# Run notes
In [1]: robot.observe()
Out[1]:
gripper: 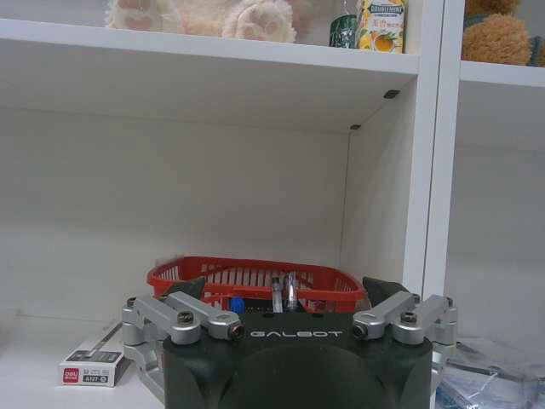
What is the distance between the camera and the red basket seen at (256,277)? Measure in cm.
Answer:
Approximately 51.3 centimetres.
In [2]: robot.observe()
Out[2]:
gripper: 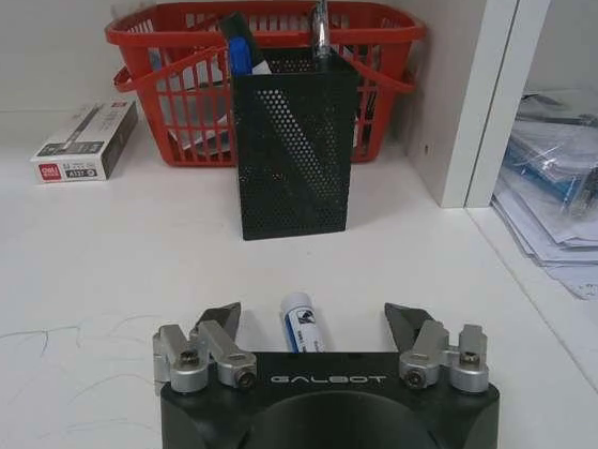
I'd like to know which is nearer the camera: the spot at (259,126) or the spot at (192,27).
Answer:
The spot at (259,126).
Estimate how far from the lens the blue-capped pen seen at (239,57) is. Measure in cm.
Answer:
Approximately 21.7 centimetres.
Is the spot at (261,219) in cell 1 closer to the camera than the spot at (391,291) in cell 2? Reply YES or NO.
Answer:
NO.
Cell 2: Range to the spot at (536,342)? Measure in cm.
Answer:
Approximately 21.3 centimetres.
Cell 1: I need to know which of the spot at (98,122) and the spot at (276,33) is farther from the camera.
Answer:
The spot at (98,122).
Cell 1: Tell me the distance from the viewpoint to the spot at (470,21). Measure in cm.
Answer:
Approximately 42.0 centimetres.
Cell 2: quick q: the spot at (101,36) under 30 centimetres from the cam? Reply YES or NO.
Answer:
NO.
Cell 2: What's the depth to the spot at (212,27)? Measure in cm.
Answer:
Approximately 44.1 centimetres.
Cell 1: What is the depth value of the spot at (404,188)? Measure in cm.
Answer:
Approximately 30.6 centimetres.
